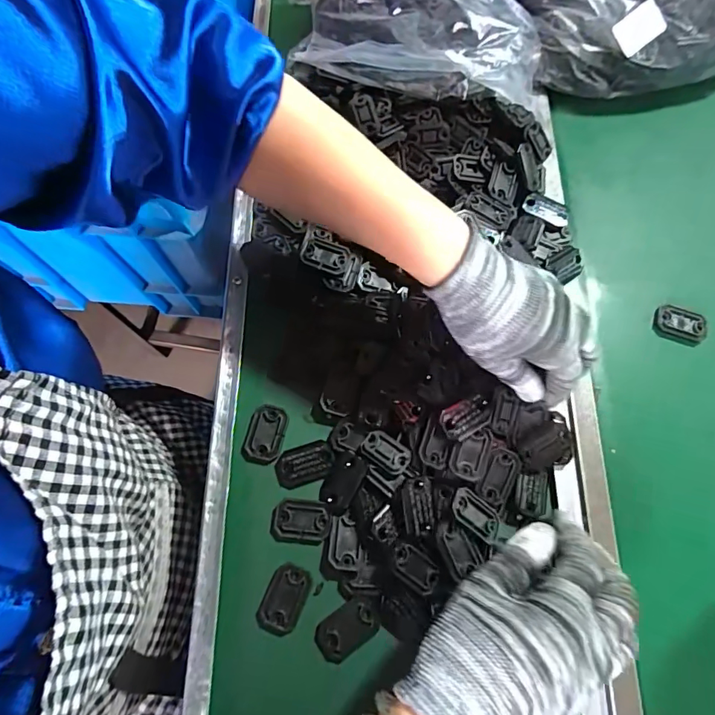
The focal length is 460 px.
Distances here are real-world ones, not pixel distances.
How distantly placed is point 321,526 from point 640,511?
0.813ft

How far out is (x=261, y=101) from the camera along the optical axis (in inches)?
10.27

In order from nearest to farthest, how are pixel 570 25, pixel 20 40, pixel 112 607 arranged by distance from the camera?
pixel 20 40
pixel 112 607
pixel 570 25

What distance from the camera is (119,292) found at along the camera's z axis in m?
0.653

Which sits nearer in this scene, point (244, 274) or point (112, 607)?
point (112, 607)

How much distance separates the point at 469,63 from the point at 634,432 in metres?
0.327

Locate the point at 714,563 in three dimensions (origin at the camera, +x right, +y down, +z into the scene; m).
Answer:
(0.271, 0.156, 0.351)

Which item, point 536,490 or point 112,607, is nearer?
point 112,607

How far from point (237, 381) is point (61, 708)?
0.231m

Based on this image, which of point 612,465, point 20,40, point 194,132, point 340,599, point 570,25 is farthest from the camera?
point 570,25

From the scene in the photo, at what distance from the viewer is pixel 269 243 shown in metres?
0.407

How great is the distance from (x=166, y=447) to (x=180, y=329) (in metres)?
0.644

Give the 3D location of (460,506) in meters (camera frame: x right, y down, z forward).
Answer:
(0.074, 0.107, 0.331)

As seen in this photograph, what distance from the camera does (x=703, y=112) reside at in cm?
47.7

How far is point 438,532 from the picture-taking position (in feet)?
1.070

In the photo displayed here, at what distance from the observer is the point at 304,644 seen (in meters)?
0.322

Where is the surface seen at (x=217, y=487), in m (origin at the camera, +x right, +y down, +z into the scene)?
(-0.106, 0.099, 0.350)

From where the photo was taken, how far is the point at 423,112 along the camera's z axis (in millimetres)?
428

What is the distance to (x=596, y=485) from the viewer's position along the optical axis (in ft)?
1.171

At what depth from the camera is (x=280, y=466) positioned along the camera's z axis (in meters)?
0.354

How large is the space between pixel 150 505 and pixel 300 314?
0.202m

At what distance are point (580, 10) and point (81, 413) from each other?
0.522 metres

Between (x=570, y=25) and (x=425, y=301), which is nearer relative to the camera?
(x=425, y=301)
